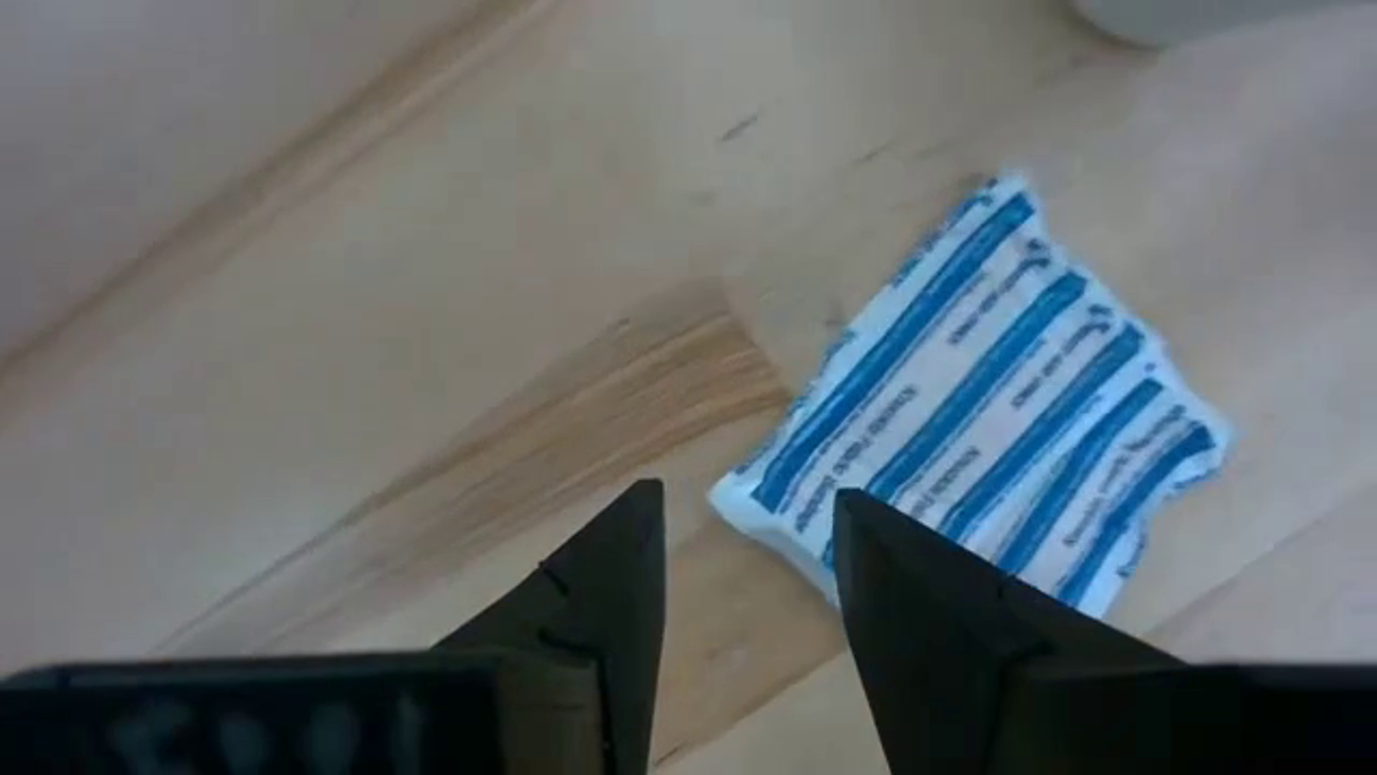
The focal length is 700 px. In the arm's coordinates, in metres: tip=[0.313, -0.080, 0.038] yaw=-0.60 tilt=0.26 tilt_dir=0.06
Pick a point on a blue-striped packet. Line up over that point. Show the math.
Blue-striped packet: pixel (980, 399)
Spot straight below the gripper: (713, 461)
Gap right in the image ≈ 0.053 m
Gap up in the image ≈ 0.012 m
Image right, in the arm's axes = (cos(yaw), sin(yaw)) = (cos(-0.60), sin(-0.60)) = (0.825, -0.565)
Image up, in the arm's axes = (-sin(yaw), cos(yaw)) = (0.565, 0.825)
Move = gap right * image right + gap up * image up = 0.053 * (0.825, -0.565) + 0.012 * (0.565, 0.825) = (0.051, -0.020) m
New position = tip + move = (0.313, -0.080) + (0.051, -0.020) = (0.364, -0.100) m
Length of the move = sqrt(0.051^2 + (-0.020)^2) = 0.055 m
Lined up before moving (within 0.02 m)? 0.055 >= 0.02, so no
